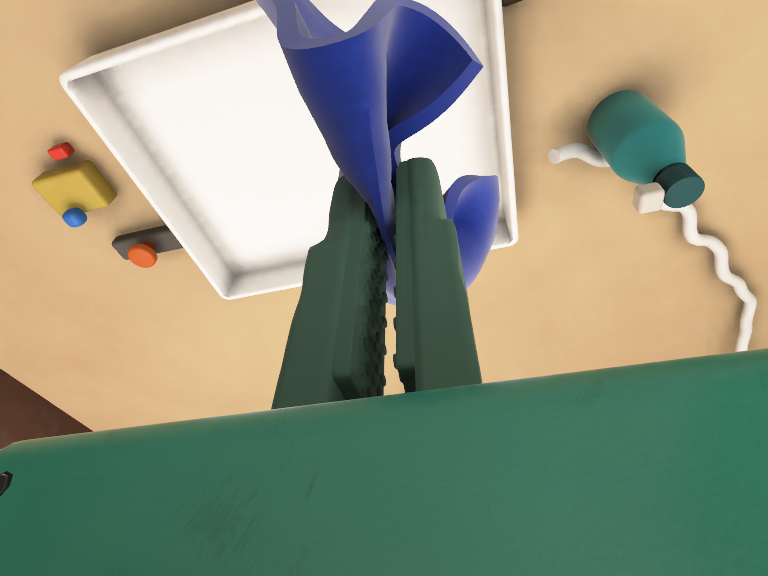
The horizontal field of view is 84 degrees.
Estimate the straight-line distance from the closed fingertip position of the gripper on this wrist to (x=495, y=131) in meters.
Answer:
0.396

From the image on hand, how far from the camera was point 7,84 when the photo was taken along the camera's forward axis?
1.557 feet

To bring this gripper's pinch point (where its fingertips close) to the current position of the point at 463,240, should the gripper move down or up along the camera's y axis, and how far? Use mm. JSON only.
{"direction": "down", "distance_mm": 21}

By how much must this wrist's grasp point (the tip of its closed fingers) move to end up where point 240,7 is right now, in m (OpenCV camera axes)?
(-0.136, -0.221, 0.257)

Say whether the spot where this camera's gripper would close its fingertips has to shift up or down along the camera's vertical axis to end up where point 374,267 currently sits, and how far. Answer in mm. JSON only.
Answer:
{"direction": "down", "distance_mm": 34}

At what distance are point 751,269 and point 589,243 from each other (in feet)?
0.848

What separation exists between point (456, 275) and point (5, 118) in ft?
2.138

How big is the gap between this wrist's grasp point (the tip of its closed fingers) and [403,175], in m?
0.029

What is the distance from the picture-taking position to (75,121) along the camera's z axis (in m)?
0.502

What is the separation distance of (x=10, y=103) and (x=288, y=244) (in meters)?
0.349

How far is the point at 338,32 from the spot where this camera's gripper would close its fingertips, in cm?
8.5

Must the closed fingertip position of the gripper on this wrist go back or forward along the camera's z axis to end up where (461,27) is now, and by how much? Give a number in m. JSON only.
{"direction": "forward", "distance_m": 0.279}

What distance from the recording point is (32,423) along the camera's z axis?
3.424 ft

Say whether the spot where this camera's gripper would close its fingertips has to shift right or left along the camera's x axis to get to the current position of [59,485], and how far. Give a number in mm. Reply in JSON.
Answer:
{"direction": "left", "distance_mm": 44}

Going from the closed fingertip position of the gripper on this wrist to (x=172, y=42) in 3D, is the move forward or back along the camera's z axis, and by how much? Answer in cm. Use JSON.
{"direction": "forward", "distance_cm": 24.7}

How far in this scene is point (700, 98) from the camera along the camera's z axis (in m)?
0.470

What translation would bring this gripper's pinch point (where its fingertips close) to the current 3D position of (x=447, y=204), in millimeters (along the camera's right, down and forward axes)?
(19, 11, 5)

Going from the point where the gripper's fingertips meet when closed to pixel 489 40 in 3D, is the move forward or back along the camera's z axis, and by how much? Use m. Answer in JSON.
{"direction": "forward", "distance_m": 0.277}

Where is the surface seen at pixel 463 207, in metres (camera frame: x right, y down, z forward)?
(0.030, -0.031, 0.164)

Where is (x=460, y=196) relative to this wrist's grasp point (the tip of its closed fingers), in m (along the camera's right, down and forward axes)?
(0.026, 0.005, 0.018)
